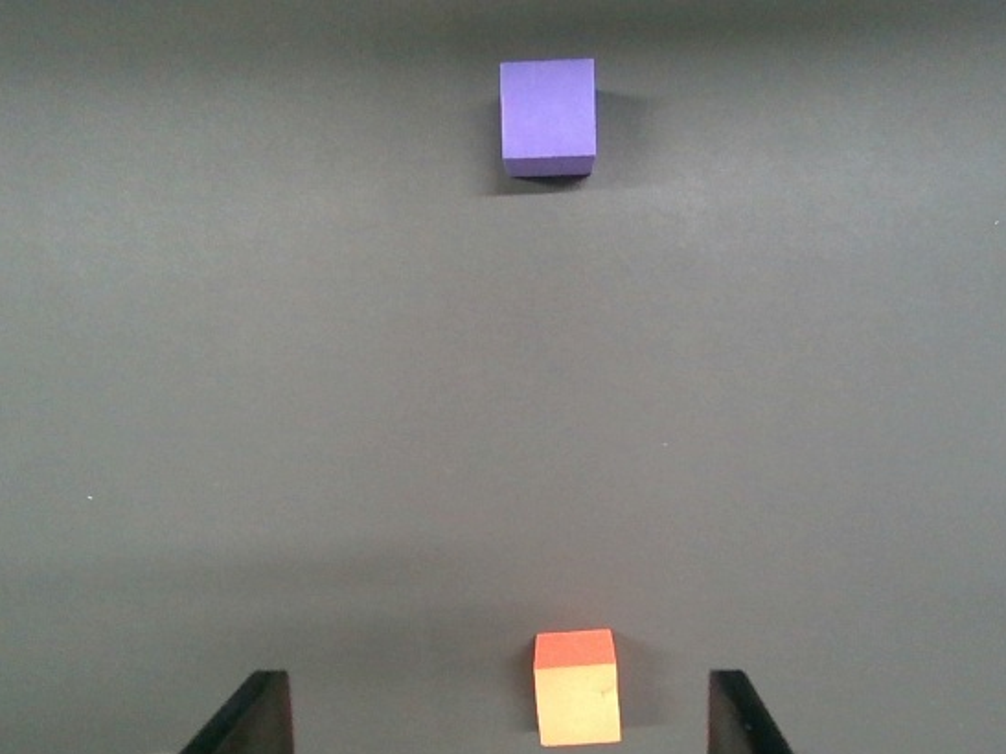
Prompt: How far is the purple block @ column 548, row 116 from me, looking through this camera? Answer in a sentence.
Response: The depth of the purple block @ column 548, row 116 is 45.9 centimeters.

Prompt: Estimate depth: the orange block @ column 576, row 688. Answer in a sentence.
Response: The camera is separated from the orange block @ column 576, row 688 by 52.7 centimeters.

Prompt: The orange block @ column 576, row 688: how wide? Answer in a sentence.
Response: The orange block @ column 576, row 688 is approximately 6.3 centimeters in width.

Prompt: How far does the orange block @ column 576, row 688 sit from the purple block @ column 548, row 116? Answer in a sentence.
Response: The Euclidean distance from the purple block @ column 548, row 116 to the orange block @ column 576, row 688 measures 40.0 centimeters.

